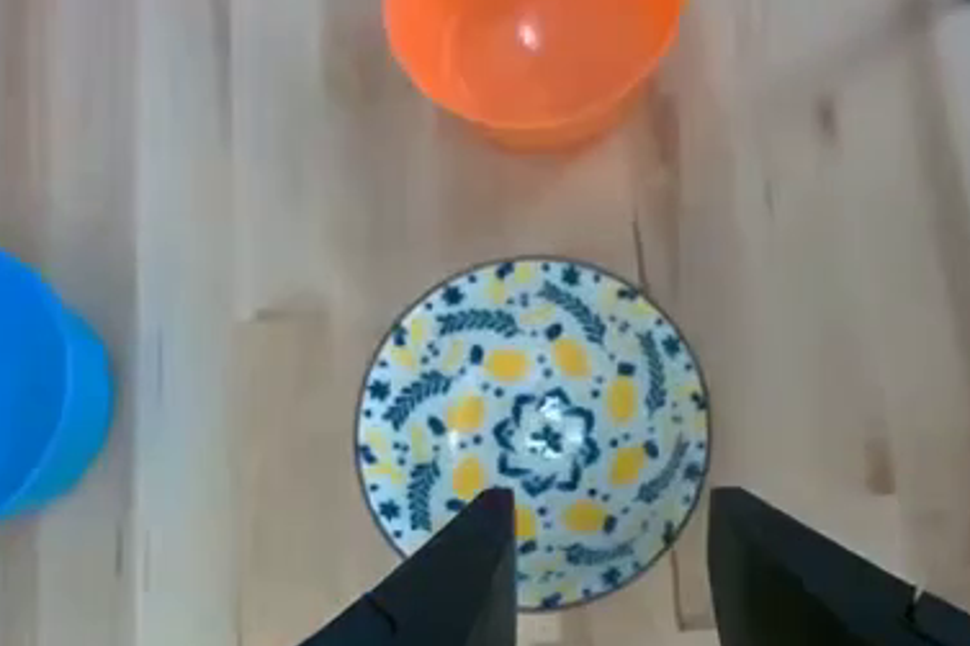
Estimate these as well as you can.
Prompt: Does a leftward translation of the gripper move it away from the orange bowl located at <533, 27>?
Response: No

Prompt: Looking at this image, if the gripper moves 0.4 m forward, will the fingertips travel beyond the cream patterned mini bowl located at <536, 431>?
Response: Yes

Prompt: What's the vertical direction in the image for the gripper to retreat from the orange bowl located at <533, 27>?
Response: Down

